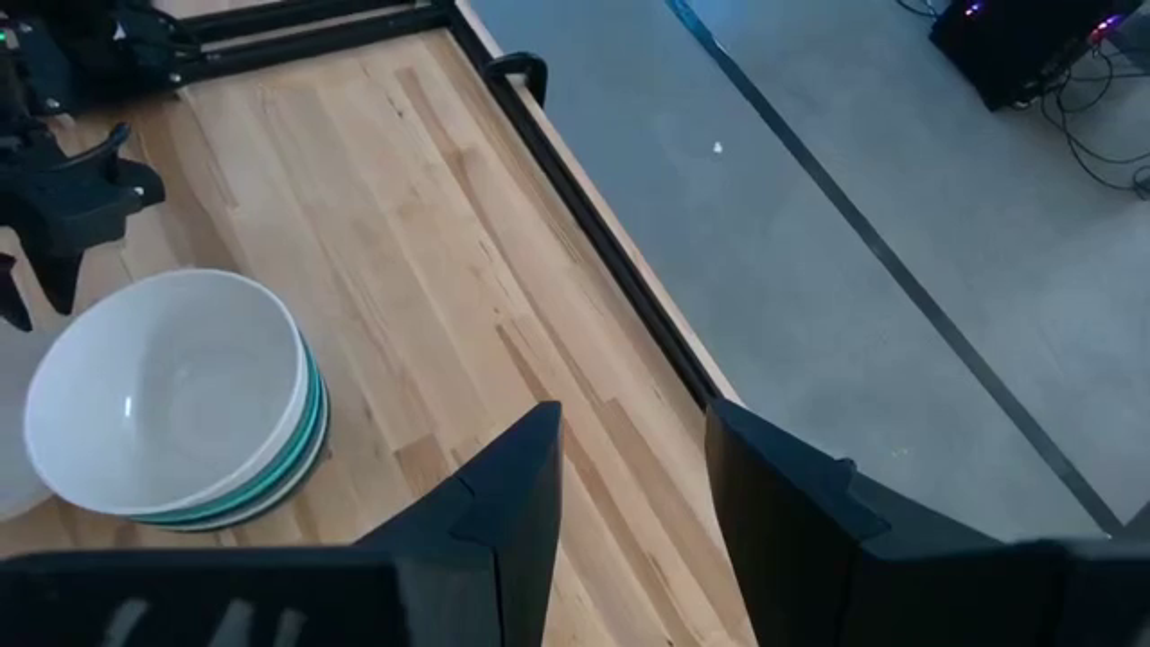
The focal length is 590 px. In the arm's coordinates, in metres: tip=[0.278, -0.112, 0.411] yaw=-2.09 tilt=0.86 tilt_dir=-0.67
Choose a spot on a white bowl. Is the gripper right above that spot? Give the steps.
White bowl: pixel (169, 387)
Where the gripper would land: (506, 589)
Offset right in the image: about -0.236 m
Offset up in the image: about 0.108 m
Image right, in the arm's axes = (cos(yaw), sin(yaw)) = (cos(-2.09), sin(-2.09)) = (-0.496, -0.868)
Image up, in the arm's axes = (-sin(yaw), cos(yaw)) = (0.868, -0.496)
Move = offset right * image right + offset up * image up = -0.236 * (-0.496, -0.868) + 0.108 * (0.868, -0.496) = (0.211, 0.151) m
Target = tip + move = (0.278, -0.112) + (0.211, 0.151) = (0.489, 0.039) m
Distance to move = sqrt(0.211^2 + 0.151^2) = 0.259 m
Lined up (within 0.02 m)? 0.259 >= 0.02, so no
